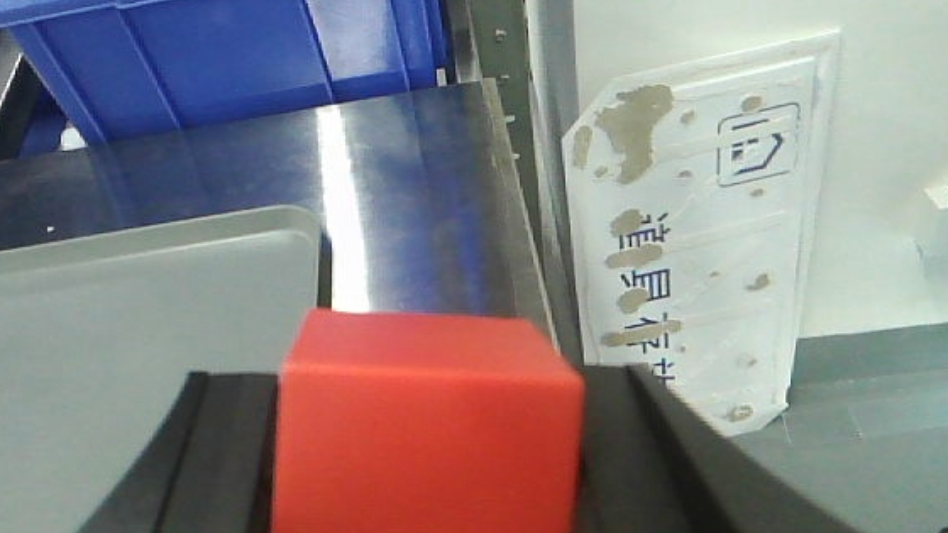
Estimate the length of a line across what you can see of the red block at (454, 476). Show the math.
Physical size ≈ 3.2 cm
Opposite edges: (275, 470), (580, 481)
Size in pixels = √((580 − 275)² + (481 − 470)²) = 305 px
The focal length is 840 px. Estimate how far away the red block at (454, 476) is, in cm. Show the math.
Distance from the camera = focal length × physical size / size in pixels = 840 × 3.2 / 305 = 8.8 cm
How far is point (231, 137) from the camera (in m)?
0.677
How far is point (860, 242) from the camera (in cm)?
113.6
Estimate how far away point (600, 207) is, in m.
1.010
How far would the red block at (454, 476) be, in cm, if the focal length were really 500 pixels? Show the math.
Distance from the camera = focal length × physical size / size in pixels = 500 × 3.2 / 305 = 5.2 cm
